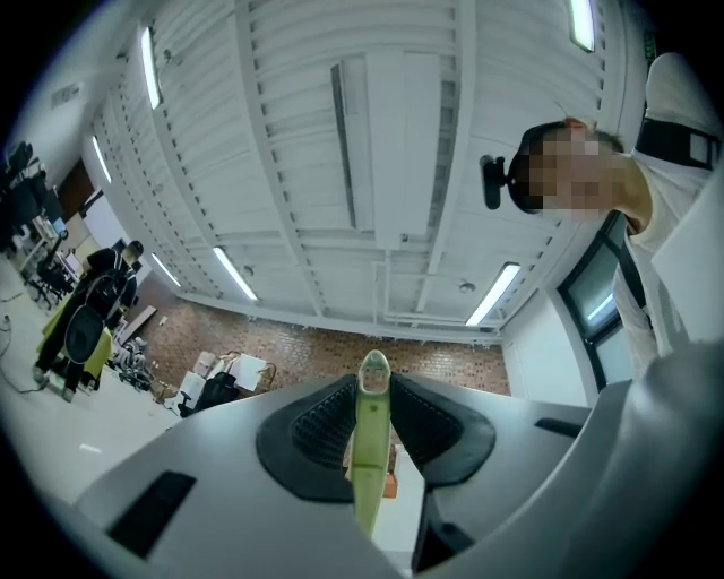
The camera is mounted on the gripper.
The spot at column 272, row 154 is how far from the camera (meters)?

1.383 m

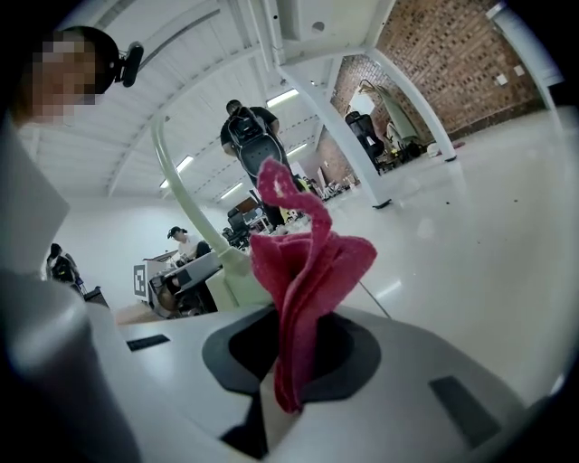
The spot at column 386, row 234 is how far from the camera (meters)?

0.242 m

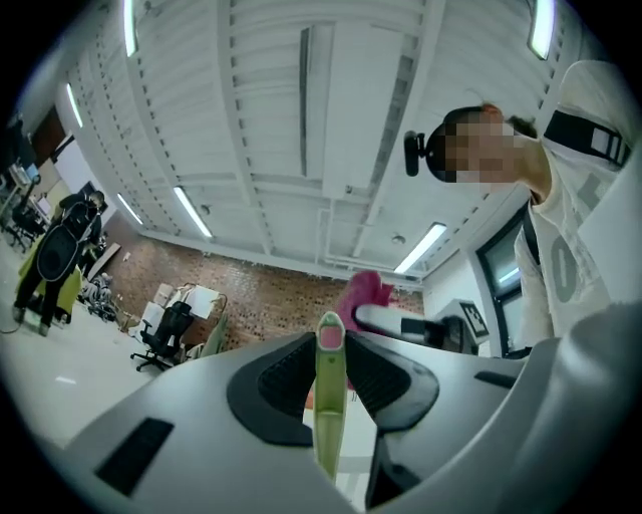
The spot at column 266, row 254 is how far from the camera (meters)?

3.195 m

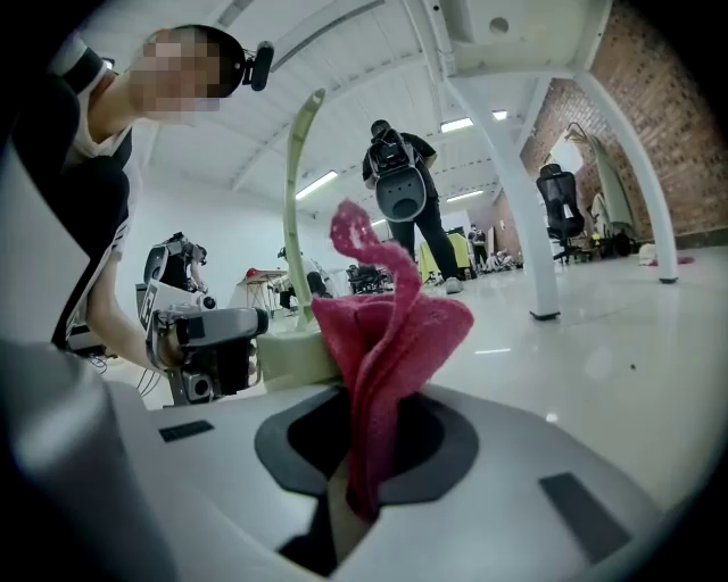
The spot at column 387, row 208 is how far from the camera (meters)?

1.081 m

